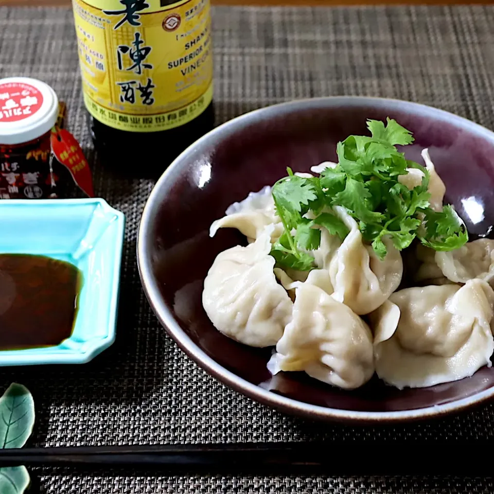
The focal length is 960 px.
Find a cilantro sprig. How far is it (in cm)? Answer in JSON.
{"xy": [363, 200], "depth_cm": 44.2}
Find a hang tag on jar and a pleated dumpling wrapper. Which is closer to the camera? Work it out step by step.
Hang tag on jar: at (72, 159), depth ≈ 53.9 cm
Pleated dumpling wrapper: at (247, 295), depth ≈ 45.6 cm
Comparison: 45.6 < 53.9
Closer to the camera: pleated dumpling wrapper
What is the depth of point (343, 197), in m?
0.44
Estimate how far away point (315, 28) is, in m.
0.70
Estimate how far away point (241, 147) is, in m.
0.52
